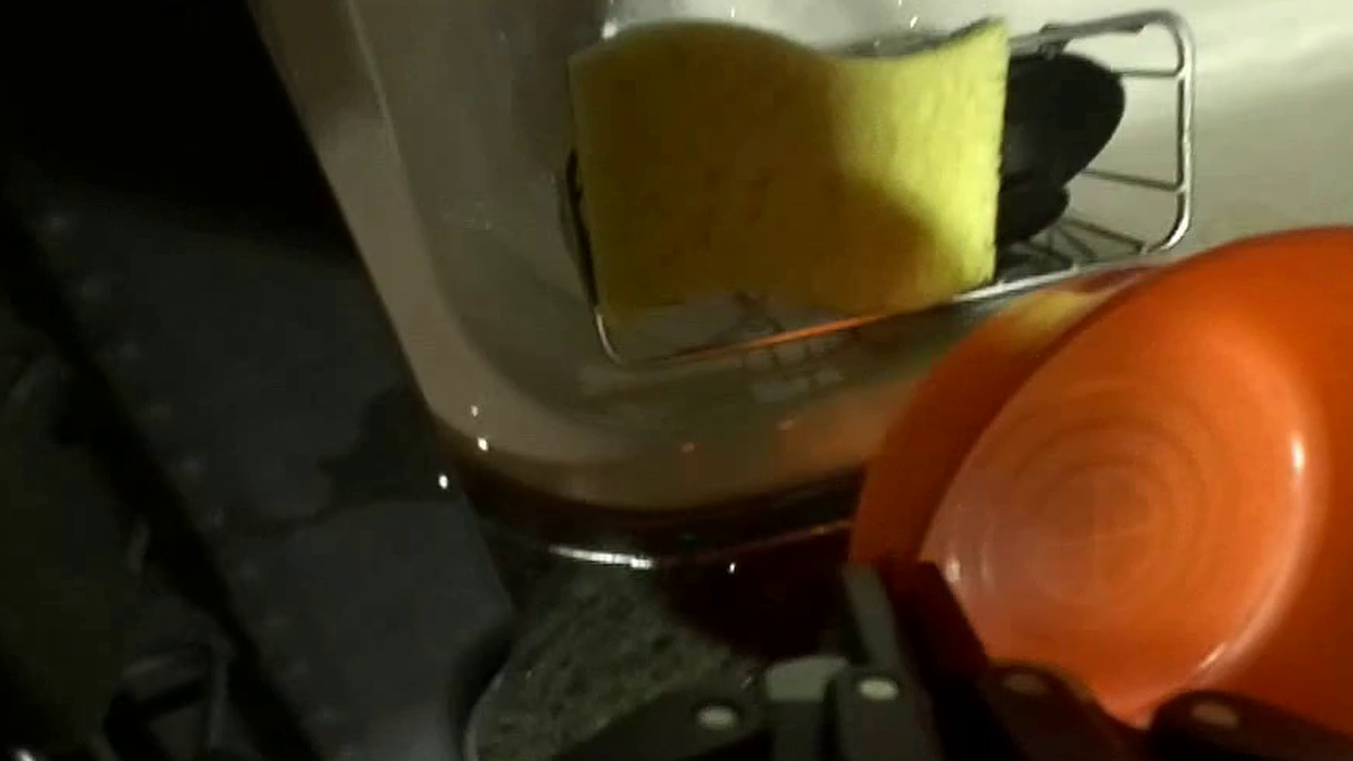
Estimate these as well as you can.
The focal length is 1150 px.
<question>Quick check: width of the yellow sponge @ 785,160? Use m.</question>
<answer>0.067 metres.</answer>
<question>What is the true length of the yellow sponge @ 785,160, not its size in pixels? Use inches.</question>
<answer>4.5 inches.</answer>
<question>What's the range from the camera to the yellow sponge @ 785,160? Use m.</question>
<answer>0.301 metres.</answer>
